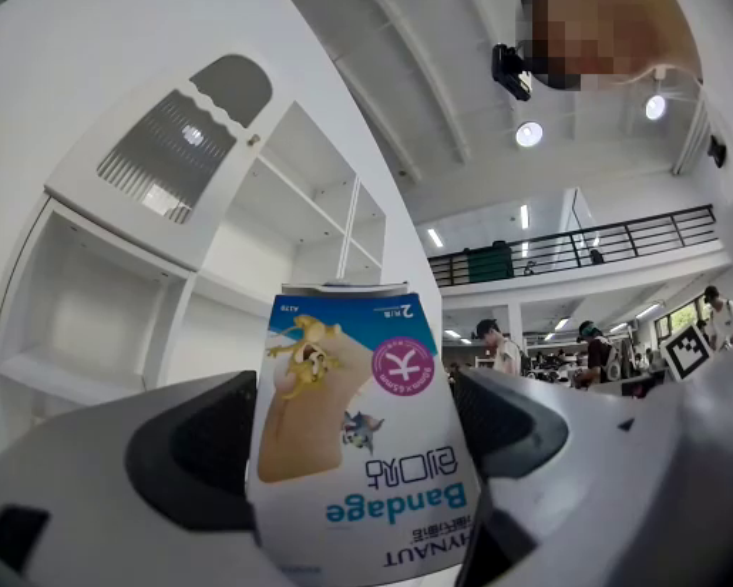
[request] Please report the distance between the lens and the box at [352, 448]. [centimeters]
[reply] Its depth is about 8 centimeters.
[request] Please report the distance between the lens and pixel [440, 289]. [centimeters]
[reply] Its depth is about 443 centimeters.
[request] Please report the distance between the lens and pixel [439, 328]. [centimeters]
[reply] Its depth is about 251 centimeters.
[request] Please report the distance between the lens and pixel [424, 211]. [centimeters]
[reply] Its depth is about 530 centimeters.
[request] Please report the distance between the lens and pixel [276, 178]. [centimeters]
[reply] Its depth is about 49 centimeters.
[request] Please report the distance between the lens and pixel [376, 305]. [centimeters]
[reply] Its depth is about 12 centimeters.
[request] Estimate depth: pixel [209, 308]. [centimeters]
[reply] The depth is 55 centimeters.
